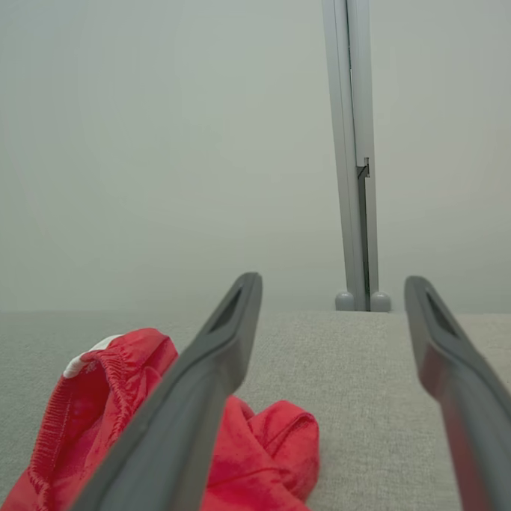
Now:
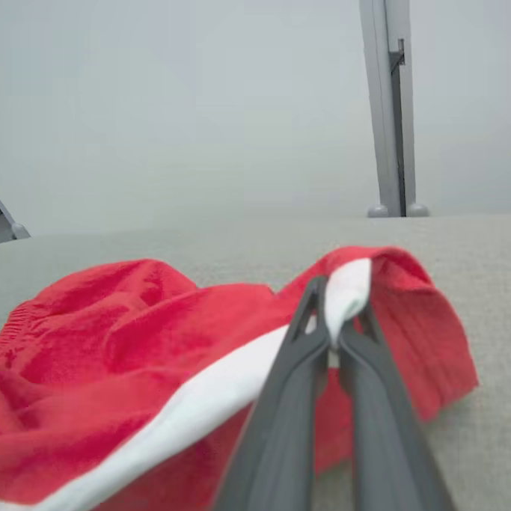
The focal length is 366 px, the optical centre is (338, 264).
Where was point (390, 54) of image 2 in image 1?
[357, 167]
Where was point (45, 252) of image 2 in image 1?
[23, 330]
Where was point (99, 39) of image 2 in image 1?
[99, 133]
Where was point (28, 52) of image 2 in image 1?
[27, 136]
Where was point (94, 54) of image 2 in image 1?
[92, 144]
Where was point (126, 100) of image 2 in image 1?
[117, 186]
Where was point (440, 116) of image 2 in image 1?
[399, 219]
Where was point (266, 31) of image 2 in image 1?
[252, 141]
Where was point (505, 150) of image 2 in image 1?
[455, 250]
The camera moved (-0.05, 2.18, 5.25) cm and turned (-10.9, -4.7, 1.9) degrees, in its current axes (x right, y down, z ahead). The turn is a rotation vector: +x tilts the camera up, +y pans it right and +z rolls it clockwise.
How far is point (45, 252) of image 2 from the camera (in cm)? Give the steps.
Match in image 1: (23, 330)
Lens distortion: too large to triangulate
Estimated depth ≈ 43.9 cm
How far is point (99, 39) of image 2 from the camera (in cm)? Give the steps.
Match in image 1: (99, 133)
Lens distortion: too large to triangulate
Estimated depth ≈ 61.2 cm
